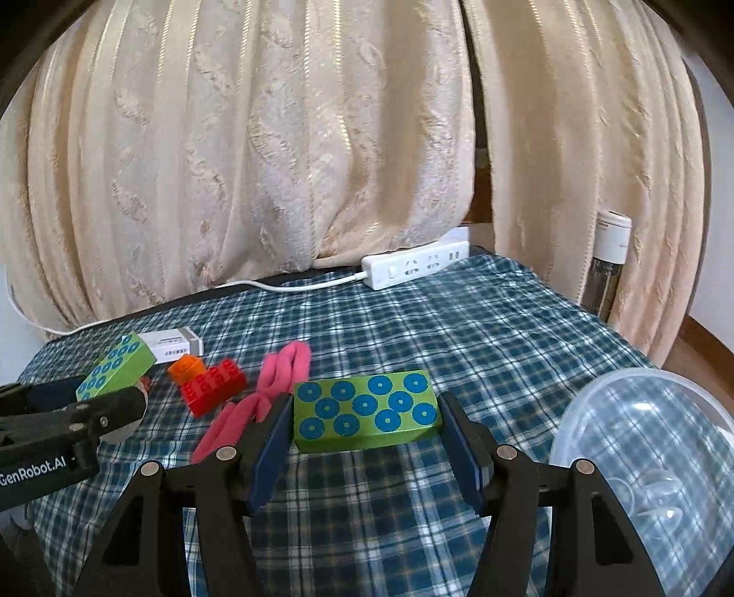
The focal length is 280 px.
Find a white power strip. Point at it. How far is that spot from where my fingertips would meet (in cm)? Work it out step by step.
Where the fingertips would meet: at (371, 401), depth ≈ 12.9 cm
White power strip: at (386, 270), depth ≈ 39.5 cm
Forward = object depth − fingertip depth = 39.5 − 12.9 = 26.6 cm
Right of the fingertips ≈ 2.3 cm
Down from the fingertips ≈ -11.1 cm
Total distance = √(forward² + right² + down²) = √(26.6² + 2.3² + (-11.1)²) = 28.9 cm
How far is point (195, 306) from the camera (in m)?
0.434
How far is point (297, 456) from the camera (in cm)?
18.0
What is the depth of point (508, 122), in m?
0.386
